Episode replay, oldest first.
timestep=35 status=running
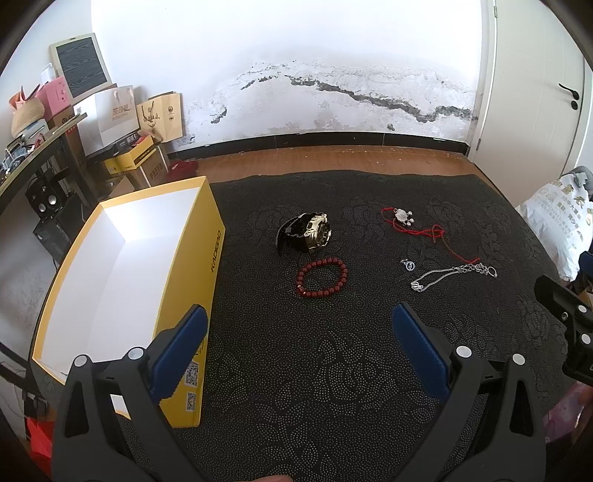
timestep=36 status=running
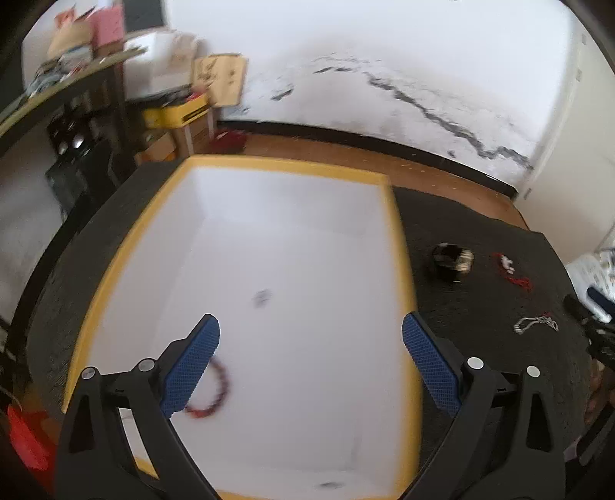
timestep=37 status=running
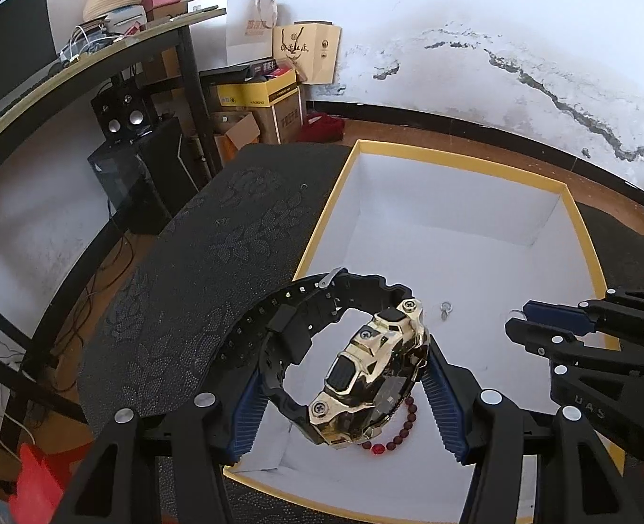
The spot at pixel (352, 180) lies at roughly 28 cm from the camera.
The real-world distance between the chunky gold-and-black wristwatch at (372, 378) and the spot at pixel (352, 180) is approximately 24 cm.
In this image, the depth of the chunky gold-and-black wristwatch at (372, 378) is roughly 7 cm.
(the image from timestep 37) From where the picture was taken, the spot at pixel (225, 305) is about 30 cm away.
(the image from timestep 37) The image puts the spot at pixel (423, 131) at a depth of 143 cm.
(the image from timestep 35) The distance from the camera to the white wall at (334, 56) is 108 cm.
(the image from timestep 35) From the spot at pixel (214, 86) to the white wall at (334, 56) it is 81 cm.
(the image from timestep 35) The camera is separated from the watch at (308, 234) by 30 cm.
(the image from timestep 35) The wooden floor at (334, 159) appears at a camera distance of 141 cm.
